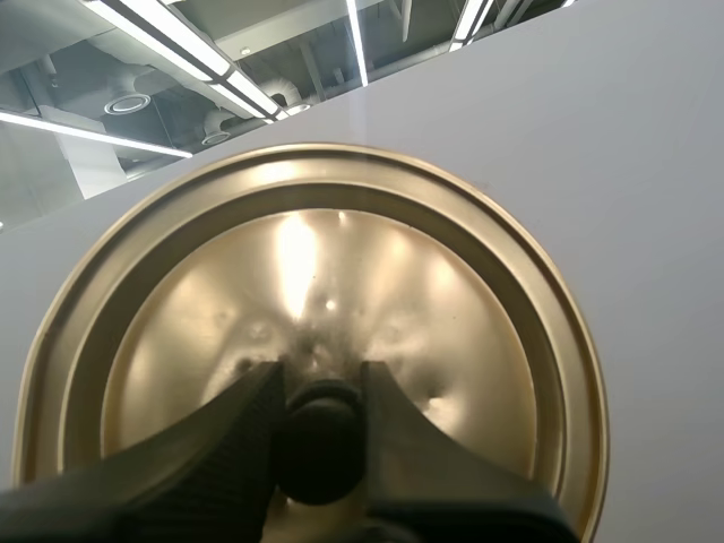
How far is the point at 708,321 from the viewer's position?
1.023 ft

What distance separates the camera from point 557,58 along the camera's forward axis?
1.190 feet

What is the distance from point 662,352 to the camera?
12.20 inches

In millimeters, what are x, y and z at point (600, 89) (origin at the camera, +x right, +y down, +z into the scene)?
(188, -142, 354)

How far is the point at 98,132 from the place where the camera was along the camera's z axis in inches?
75.58

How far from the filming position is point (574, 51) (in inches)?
14.30

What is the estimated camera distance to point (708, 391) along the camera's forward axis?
0.301 metres

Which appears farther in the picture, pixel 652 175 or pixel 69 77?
pixel 69 77

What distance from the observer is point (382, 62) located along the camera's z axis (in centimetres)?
205.5

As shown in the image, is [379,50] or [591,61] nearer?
[591,61]

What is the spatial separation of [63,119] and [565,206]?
2.110 metres

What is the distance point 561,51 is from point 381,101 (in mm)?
156

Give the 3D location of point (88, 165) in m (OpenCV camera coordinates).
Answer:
(-1.177, -0.421, 1.848)

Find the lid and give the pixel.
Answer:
[307, 260]

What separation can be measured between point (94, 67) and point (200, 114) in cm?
44.0

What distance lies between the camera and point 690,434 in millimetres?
296

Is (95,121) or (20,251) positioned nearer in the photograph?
(20,251)

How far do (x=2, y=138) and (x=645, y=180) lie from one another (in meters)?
2.194
